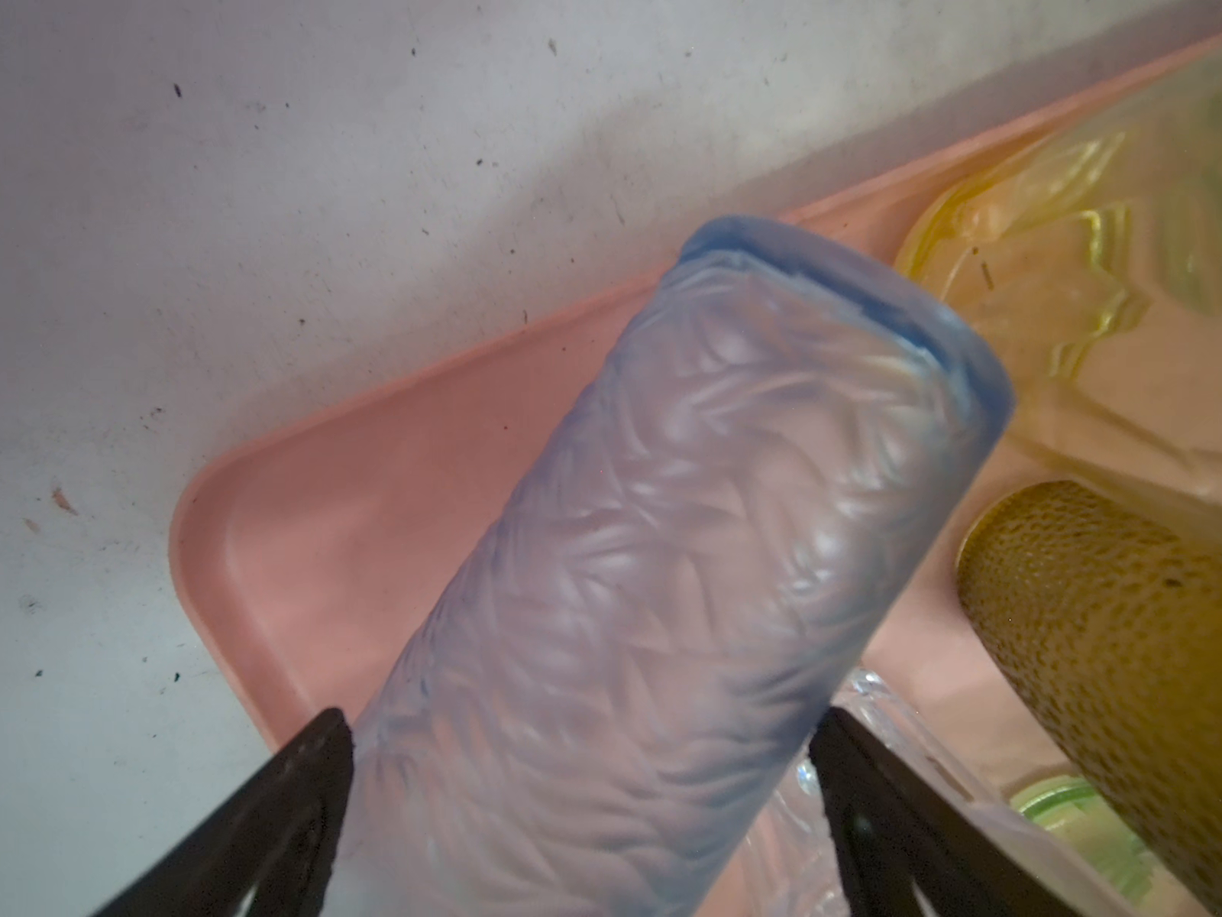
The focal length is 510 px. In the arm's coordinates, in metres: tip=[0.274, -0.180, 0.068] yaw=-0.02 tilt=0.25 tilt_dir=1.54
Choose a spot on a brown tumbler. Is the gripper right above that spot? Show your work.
Brown tumbler: at (1115, 635)
Spot straight below the gripper: (576, 589)
Error right in the image ≈ 0.104 m
Error up in the image ≈ 0.017 m, after correcting for the viewing angle (in raw pixels, the point is below the landing spot)
Image right, in the arm's axes = (cos(yaw), sin(yaw)) = (cos(-0.02), sin(-0.02)) = (1.000, -0.020)
Image up, in the arm's axes = (-sin(yaw), cos(yaw)) = (0.020, 1.000)
Move = error right * image right + error up * image up = 0.104 * (1.000, -0.020) + 0.017 * (0.020, 1.000) = (0.104, 0.015) m
Target = tip + move = (0.274, -0.180) + (0.104, 0.015) = (0.378, -0.165) m
Length of the move = sqrt(0.104^2 + 0.015^2) = 0.105 m
Lined up (within 0.02 m)? 0.105 >= 0.02, so no
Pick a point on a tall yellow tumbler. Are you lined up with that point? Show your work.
Tall yellow tumbler: at (1115, 278)
Spot straight below the gripper: (576, 589)
Error right in the image ≈ 0.137 m
Error up in the image ≈ 0.083 m
Image right, in the arm's axes = (cos(yaw), sin(yaw)) = (cos(-0.02), sin(-0.02)) = (1.000, -0.020)
Image up, in the arm's axes = (-sin(yaw), cos(yaw)) = (0.020, 1.000)
Move = error right * image right + error up * image up = 0.137 * (1.000, -0.020) + 0.083 * (0.020, 1.000) = (0.139, 0.080) m
Target = tip + move = (0.274, -0.180) + (0.139, 0.080) = (0.413, -0.100) m
Length of the move = sqrt(0.139^2 + 0.080^2) = 0.160 m
Lined up (within 0.02 m)? 0.160 >= 0.02, so no
